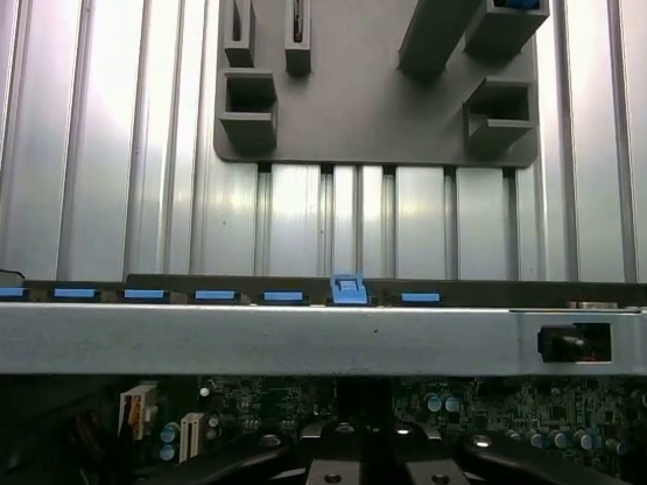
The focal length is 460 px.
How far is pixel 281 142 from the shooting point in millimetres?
291

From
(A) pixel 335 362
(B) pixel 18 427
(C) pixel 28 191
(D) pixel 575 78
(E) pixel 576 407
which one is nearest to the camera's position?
(A) pixel 335 362

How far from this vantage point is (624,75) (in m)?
0.308

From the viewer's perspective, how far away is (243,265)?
0.934ft

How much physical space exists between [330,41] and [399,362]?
247mm

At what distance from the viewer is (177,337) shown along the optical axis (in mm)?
112

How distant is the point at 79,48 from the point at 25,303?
0.250 meters

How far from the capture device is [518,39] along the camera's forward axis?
0.928 feet

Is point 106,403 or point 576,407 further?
point 576,407

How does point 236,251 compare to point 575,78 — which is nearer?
point 236,251

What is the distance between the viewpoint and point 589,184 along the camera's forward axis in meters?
0.296

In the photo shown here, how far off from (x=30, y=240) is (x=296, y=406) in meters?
0.189

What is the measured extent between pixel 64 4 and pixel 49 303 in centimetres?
27.7

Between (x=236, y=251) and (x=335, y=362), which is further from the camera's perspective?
(x=236, y=251)

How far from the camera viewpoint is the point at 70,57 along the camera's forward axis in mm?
299

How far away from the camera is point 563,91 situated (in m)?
0.306

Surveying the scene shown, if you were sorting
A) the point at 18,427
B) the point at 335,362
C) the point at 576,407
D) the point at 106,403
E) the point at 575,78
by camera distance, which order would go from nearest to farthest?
the point at 335,362 < the point at 18,427 < the point at 106,403 < the point at 576,407 < the point at 575,78

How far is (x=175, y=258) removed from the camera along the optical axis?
0.933 feet

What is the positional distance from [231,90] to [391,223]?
12.4 cm

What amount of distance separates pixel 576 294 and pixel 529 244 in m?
0.042

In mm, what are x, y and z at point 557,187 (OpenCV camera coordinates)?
(154, -36, 296)

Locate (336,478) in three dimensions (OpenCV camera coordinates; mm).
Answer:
(2, 45, 86)

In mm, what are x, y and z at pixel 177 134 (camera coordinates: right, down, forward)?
(-93, -69, 296)
